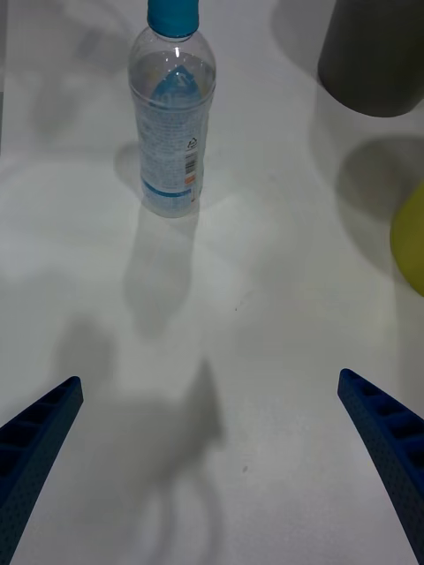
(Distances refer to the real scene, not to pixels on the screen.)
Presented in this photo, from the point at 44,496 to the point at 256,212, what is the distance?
0.338 meters

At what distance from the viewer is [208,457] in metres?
0.304

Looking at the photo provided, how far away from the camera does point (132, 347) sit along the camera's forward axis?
0.330 meters

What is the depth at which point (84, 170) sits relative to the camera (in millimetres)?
394

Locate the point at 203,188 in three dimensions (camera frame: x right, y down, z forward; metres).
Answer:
(-0.005, -0.112, 0.403)

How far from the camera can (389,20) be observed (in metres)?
0.365

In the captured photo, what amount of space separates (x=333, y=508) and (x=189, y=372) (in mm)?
172

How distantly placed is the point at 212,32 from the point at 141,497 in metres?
0.592

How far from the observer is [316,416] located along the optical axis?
0.326 meters

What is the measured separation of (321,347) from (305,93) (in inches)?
13.76

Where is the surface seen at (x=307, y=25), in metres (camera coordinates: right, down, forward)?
(0.152, -0.397, 0.523)

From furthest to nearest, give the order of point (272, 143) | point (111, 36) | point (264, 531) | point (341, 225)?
1. point (111, 36)
2. point (272, 143)
3. point (341, 225)
4. point (264, 531)

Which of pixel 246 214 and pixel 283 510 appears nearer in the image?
pixel 283 510

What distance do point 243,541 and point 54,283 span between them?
28.6 cm

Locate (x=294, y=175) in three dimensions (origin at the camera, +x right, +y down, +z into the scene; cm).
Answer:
(10.5, -13.4, 42.1)

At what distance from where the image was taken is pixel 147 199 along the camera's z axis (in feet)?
1.224

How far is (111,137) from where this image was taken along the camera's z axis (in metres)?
0.416

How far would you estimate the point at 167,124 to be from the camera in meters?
0.259

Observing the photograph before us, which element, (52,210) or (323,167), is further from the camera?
(323,167)

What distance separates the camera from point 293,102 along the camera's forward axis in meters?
0.464

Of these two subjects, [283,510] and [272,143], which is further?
[272,143]

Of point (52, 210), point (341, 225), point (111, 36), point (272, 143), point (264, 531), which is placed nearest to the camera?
point (264, 531)

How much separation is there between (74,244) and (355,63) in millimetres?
399
